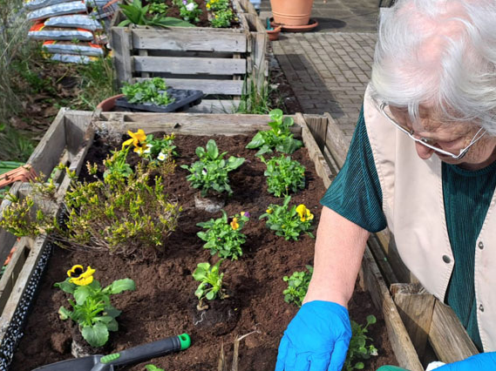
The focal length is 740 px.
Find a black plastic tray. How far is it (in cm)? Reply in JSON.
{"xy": [173, 107], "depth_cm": 230.1}
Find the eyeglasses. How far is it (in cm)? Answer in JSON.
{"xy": [431, 141], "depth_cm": 96.6}
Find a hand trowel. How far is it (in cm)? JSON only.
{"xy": [86, 370], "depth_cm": 115.8}
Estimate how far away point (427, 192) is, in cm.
112.8
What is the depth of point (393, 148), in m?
1.118
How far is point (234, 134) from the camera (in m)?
2.065
